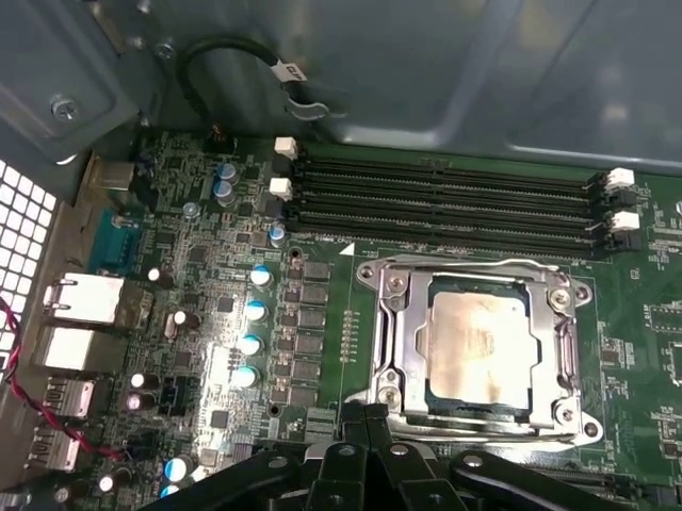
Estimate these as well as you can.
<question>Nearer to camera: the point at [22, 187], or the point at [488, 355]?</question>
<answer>the point at [22, 187]</answer>
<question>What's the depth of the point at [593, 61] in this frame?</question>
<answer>5.6 inches</answer>
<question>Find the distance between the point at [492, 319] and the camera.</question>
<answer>6.7 inches</answer>
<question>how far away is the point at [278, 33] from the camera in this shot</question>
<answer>5.8 inches</answer>
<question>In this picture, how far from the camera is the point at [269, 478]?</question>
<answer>3.9 inches</answer>
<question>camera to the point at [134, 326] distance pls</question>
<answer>6.6 inches</answer>
